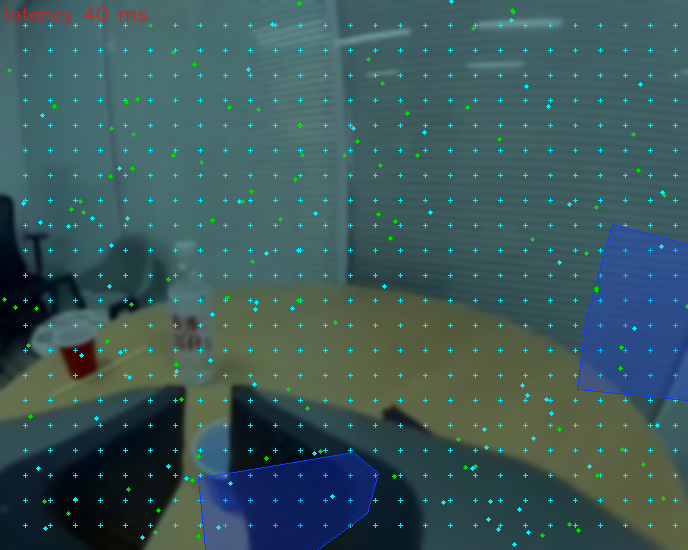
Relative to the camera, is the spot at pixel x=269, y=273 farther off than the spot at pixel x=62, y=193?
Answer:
No
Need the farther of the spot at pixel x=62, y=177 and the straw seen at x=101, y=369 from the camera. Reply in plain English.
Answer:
The spot at pixel x=62, y=177, it's more distant.
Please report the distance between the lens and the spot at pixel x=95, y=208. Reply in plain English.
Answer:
It's 1.38 meters away.
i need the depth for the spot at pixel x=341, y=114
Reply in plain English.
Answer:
I'd estimate 0.92 meters.
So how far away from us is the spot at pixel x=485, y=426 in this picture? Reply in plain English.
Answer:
Close to 0.47 meters.
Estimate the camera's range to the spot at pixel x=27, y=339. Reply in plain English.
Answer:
Somewhere near 1.50 meters.
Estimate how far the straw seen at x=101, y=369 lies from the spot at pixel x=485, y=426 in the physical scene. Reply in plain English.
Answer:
Somewhere around 0.61 meters.
